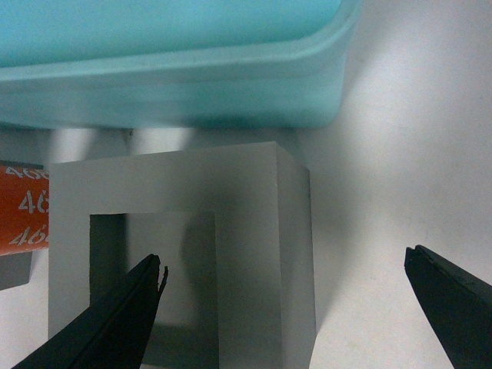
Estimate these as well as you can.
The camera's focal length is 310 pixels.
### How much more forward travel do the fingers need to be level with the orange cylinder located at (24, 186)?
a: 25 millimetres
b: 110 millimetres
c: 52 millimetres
c

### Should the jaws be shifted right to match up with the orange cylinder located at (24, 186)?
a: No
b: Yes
a

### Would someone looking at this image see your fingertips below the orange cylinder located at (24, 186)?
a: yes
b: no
a

